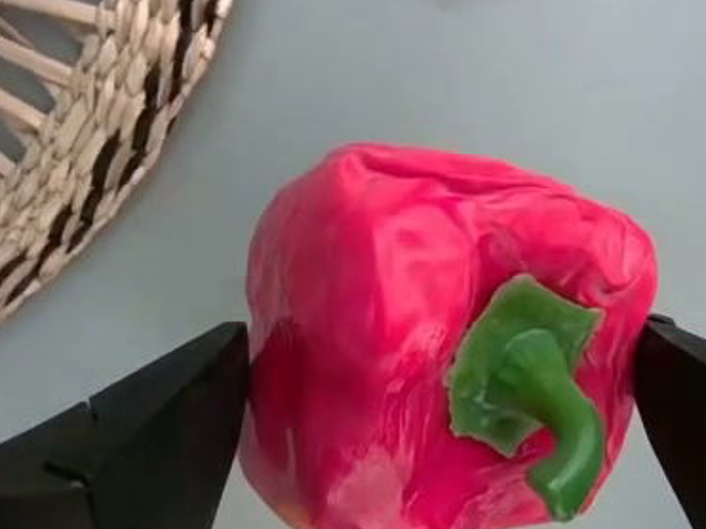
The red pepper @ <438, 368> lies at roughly 3 inches from the camera.
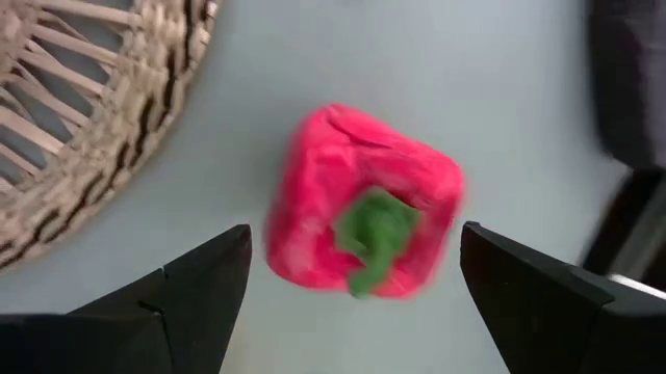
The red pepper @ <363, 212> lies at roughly 5 inches from the camera.
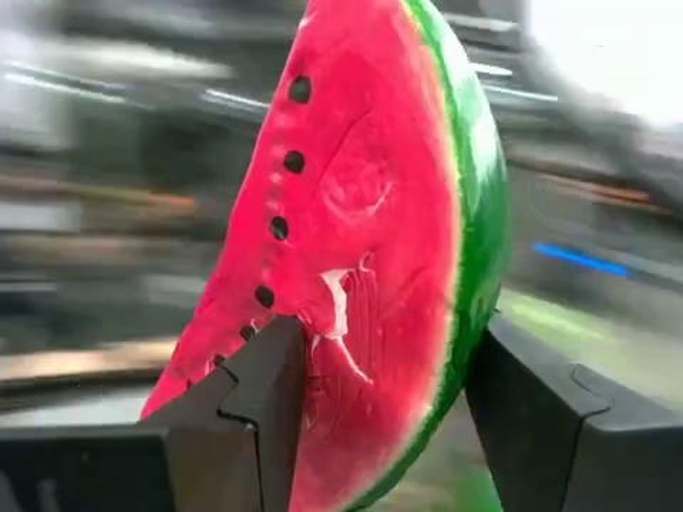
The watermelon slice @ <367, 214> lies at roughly 4 inches from the camera.
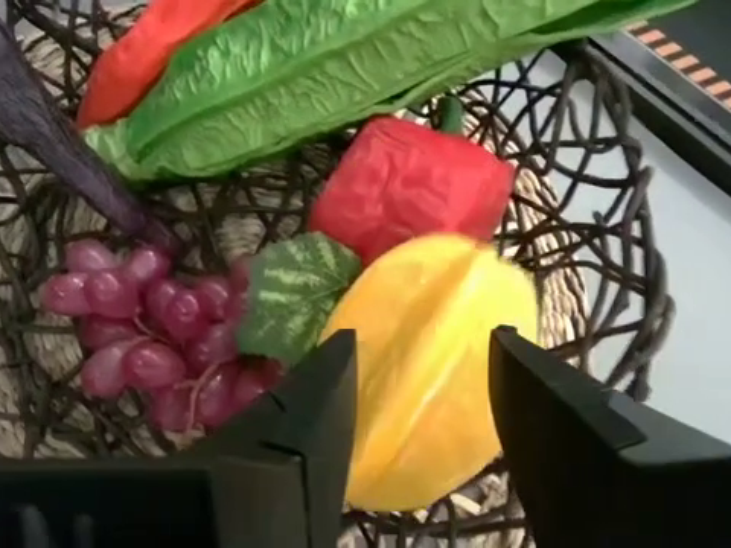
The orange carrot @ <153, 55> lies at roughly 9 inches from the camera.
